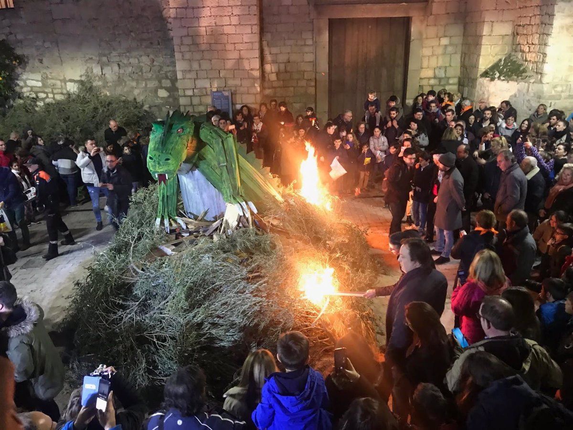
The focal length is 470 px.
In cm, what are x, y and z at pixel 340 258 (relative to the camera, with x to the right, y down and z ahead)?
(66, 52, 567)

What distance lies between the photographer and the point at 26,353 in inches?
135

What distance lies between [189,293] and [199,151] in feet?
5.44

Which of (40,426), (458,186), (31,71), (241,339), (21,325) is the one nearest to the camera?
(40,426)

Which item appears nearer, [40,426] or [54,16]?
[40,426]

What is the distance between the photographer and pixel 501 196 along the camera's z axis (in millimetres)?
6395

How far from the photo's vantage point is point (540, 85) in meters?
10.3

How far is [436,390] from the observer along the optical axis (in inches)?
108

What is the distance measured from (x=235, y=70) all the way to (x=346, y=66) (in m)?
3.43

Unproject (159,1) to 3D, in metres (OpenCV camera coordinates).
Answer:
(-3.26, -5.48, 11.98)

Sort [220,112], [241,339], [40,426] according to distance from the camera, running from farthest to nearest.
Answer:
[220,112] > [241,339] > [40,426]

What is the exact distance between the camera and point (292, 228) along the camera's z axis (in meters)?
5.57

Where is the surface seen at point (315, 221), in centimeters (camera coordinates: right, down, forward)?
(38, 9, 602)

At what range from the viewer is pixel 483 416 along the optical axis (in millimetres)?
2641

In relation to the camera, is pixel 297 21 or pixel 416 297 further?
pixel 297 21

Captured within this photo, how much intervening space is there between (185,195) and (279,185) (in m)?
1.61

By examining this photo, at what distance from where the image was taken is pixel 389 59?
13055 mm

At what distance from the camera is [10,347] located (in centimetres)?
343

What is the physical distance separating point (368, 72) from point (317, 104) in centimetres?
175

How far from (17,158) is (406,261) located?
749 centimetres

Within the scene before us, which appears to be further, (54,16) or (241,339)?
(54,16)

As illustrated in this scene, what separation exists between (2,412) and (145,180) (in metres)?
7.64

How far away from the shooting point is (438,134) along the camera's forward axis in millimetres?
10859
